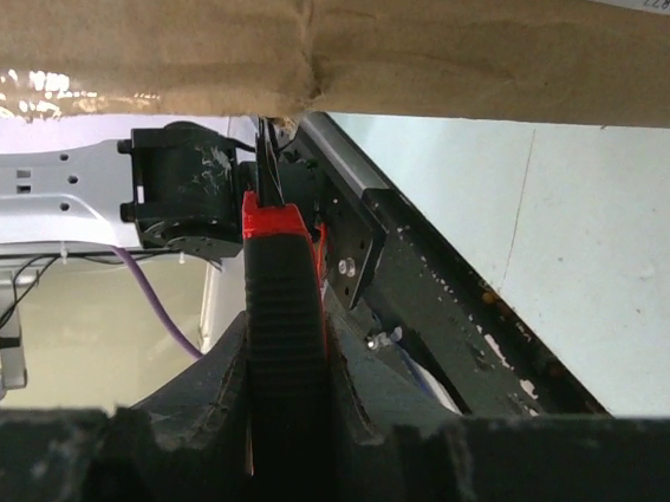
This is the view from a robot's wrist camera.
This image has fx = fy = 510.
Q: What is the depth value of the spot at 330,331, in centimetres?
A: 12.2 cm
Q: Depth estimate for the spot at 54,158, please. (Unit: centimetres)
A: 31.6 cm
Q: Check: the spot at 134,45 nearer than 4 cm to camera? Return a boolean.
A: False
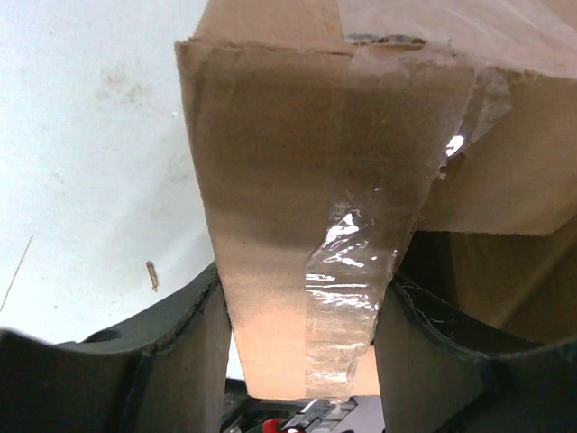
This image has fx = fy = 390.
Q: What is the depth value of the spot at 306,199, in centimetres?
A: 8.6 cm
Q: Depth estimate for the spot at 441,114, please. (Unit: centimetres)
A: 7.1 cm
Q: Check: the spot at 444,153 nearer than 10 cm to camera? Return a boolean.
A: True
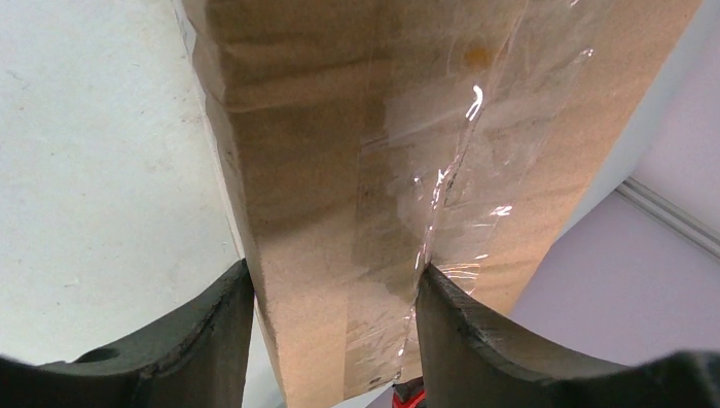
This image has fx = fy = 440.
Q: What is the depth value of the spot at 364,326, in centimetres?
A: 15.0 cm
Q: Depth estimate for the spot at 254,289, please. (Unit: centimetres)
A: 13.3 cm
Q: Check: the spot at 113,192 nearer than 10 cm to camera? Return a boolean.
A: False
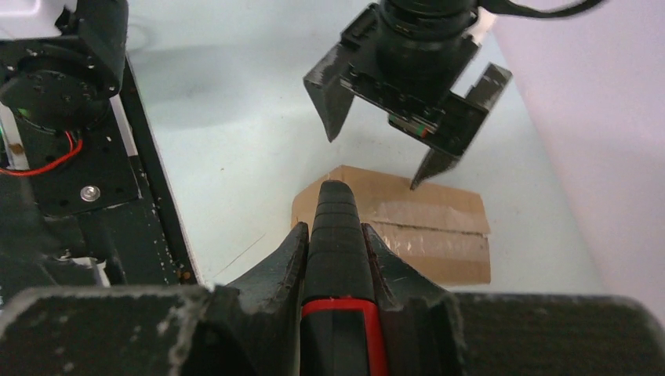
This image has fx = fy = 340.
Q: What is the depth value of the spot at 553,265, in centimetres?
A: 61.1 cm
Q: Depth estimate for the spot at 481,351, please. (Unit: centimetres)
A: 3.2 cm
Q: Check: the spot at 50,152 nearer than 10 cm to camera? Return a boolean.
A: False
